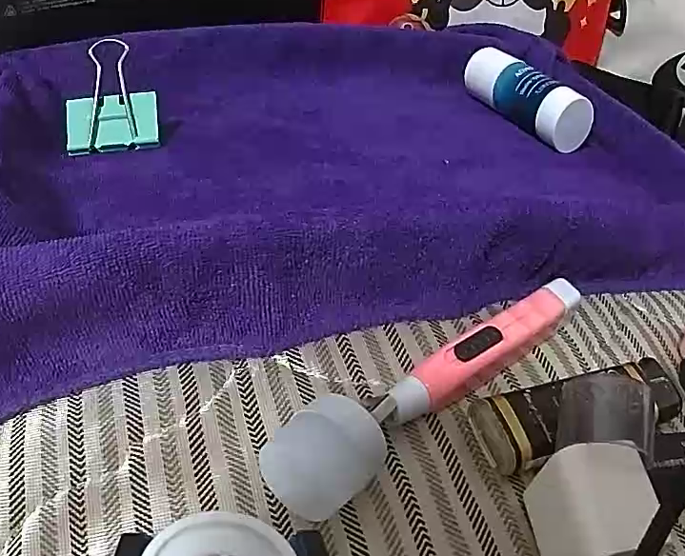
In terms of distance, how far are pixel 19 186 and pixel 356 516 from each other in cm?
14.8

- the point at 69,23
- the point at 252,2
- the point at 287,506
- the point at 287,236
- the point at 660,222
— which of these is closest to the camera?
the point at 287,506

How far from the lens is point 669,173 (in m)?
0.279

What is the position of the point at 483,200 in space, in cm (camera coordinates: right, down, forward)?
(4.3, -2.5, 17.5)

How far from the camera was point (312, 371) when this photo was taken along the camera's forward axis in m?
0.163

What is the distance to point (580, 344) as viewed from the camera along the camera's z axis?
0.191m

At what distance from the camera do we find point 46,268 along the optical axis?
13.0 cm

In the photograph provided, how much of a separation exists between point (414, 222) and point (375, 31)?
21.8 cm

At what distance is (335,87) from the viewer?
325 mm

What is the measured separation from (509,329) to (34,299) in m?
0.130

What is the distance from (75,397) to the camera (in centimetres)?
14.3

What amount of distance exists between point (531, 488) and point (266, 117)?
216mm

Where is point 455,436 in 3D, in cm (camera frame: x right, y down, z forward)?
(3.2, 4.1, 15.3)

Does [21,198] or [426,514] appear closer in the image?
[426,514]

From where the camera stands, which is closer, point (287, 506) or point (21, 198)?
point (287, 506)

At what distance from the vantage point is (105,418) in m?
0.139

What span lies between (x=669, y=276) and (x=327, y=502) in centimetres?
18.5

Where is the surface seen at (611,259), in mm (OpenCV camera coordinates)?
(100, -11, 202)

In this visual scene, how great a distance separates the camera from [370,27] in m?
0.336

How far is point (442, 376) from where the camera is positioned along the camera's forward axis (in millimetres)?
151

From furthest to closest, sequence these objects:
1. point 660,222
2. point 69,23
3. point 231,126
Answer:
point 69,23
point 231,126
point 660,222

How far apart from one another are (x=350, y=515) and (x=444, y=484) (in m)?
0.027

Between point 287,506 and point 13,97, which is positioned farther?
point 13,97
